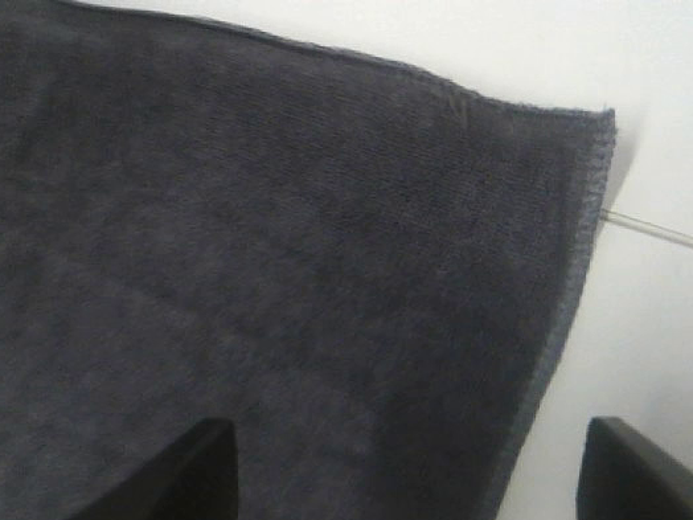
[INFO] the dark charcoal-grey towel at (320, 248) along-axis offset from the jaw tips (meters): 0.091
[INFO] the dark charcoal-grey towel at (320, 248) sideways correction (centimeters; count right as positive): -2.5
